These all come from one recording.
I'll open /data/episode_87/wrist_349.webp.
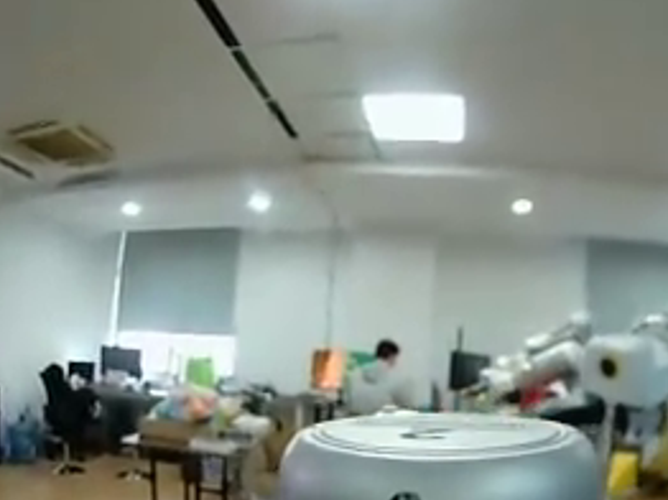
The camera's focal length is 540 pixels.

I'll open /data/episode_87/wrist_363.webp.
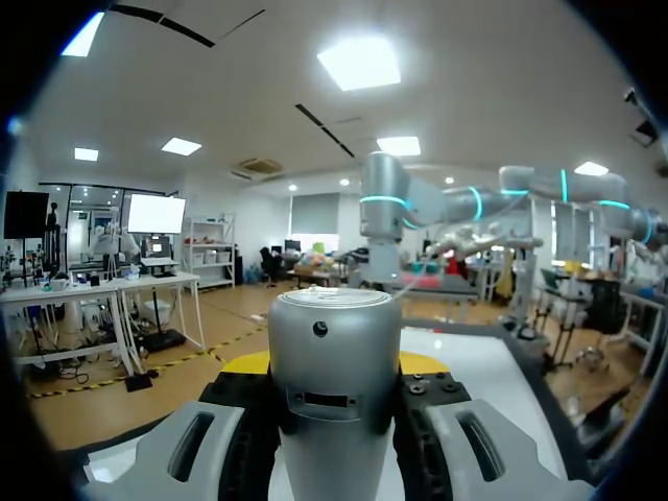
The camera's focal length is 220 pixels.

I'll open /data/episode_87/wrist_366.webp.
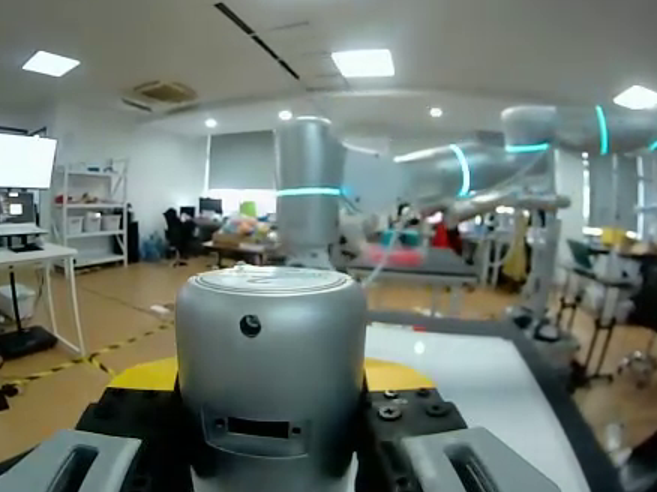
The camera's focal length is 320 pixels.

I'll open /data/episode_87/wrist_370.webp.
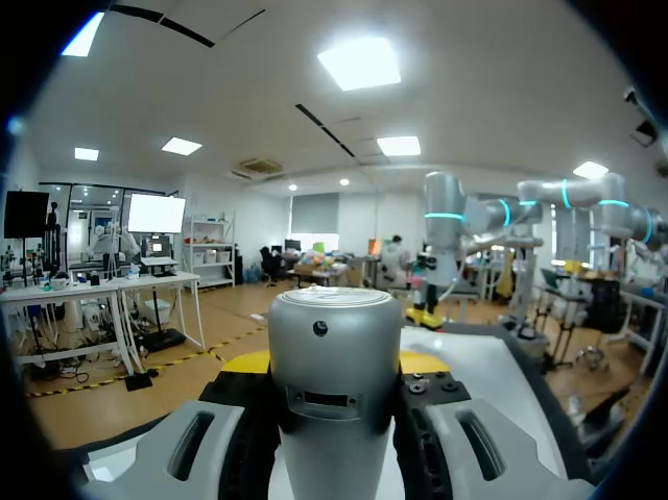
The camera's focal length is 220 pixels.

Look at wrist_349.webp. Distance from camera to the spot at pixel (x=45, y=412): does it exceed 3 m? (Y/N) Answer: Y
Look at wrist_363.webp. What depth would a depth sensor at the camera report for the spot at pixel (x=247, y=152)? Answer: 3.28 m
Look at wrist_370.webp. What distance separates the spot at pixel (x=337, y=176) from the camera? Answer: 4.46 m
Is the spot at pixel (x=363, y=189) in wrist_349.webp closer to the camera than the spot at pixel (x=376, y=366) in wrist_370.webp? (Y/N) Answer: N
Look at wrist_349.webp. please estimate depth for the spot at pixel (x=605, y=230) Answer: 4.83 m
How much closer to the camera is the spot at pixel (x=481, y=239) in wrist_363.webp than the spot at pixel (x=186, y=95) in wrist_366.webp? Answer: 2.42 m
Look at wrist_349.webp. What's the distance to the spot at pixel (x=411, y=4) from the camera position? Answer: 2.28 m
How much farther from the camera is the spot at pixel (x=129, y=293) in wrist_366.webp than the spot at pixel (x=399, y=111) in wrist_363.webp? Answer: 0.91 m
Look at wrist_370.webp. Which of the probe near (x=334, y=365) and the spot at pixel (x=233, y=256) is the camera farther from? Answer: The spot at pixel (x=233, y=256)
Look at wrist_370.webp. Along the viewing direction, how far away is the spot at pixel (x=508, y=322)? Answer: 1.80 m
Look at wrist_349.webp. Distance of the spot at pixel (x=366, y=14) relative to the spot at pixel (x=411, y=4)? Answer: 0.22 m
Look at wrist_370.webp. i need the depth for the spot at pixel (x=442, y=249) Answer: 0.49 m
